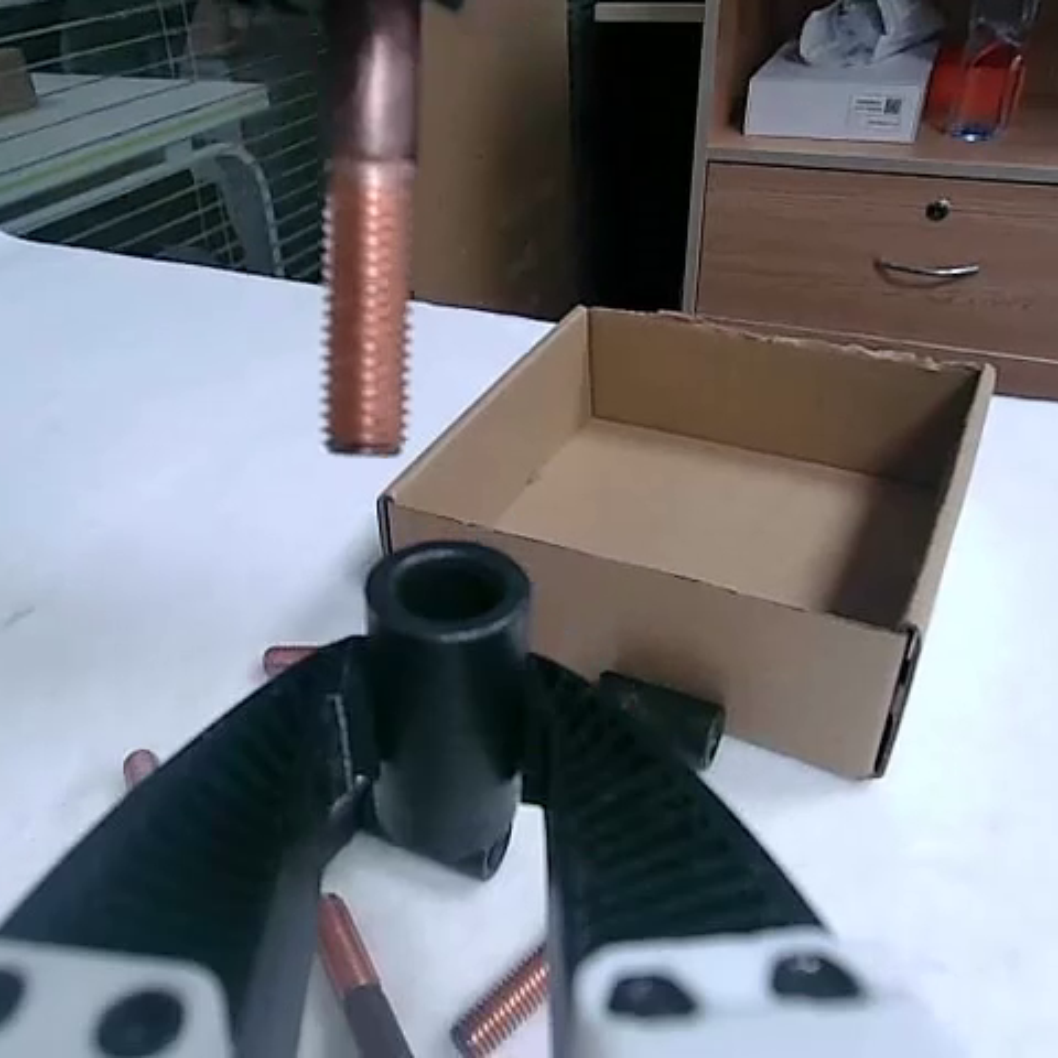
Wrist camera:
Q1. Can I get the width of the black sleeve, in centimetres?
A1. 2.0

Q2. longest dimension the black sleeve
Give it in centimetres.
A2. 4.5

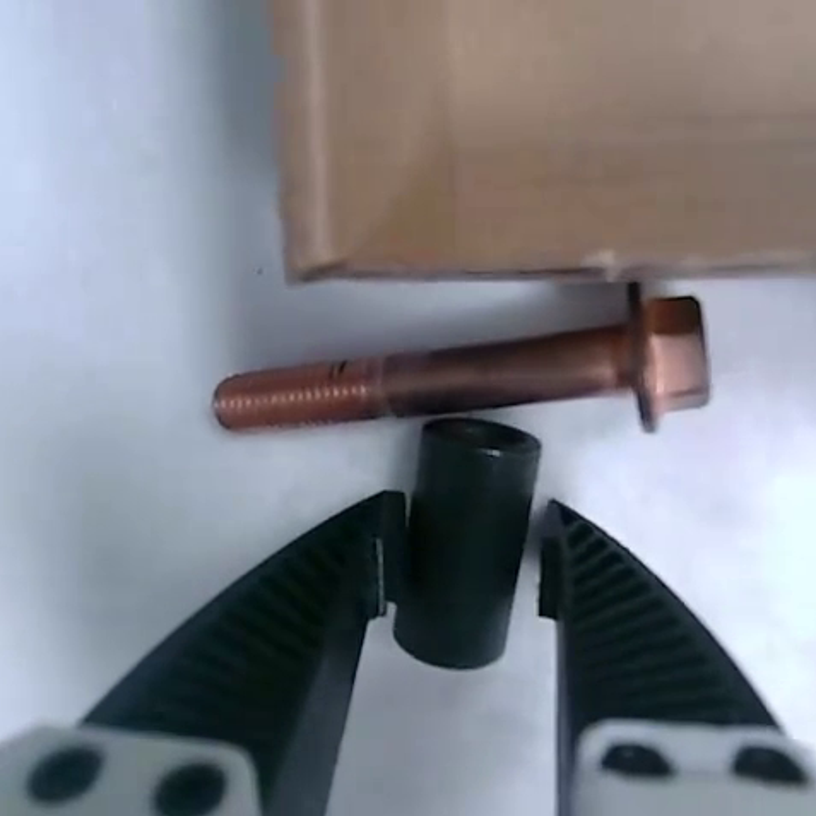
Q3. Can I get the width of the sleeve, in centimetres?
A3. 1.8

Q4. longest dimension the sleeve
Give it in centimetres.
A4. 3.9

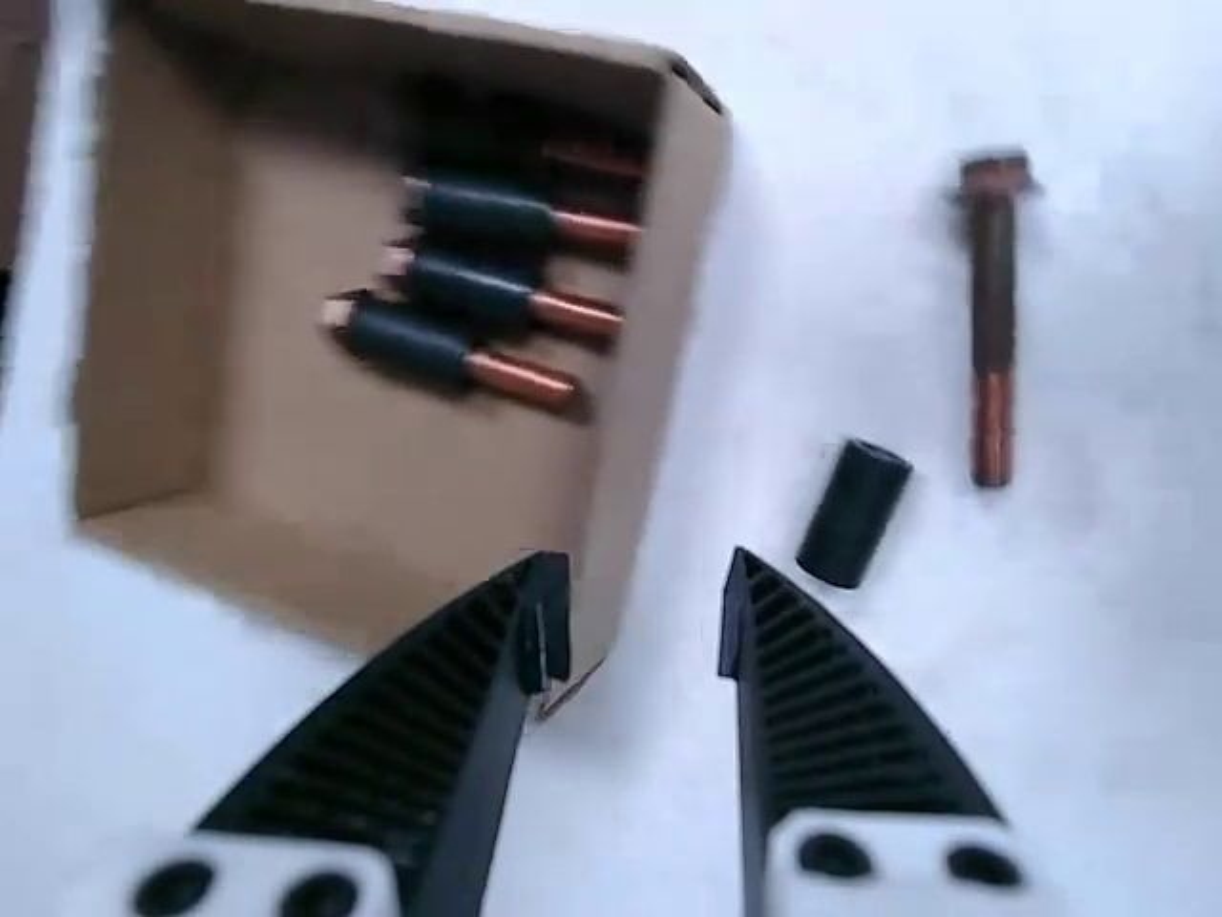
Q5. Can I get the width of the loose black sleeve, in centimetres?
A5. 1.7

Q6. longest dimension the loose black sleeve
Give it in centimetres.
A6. 3.7

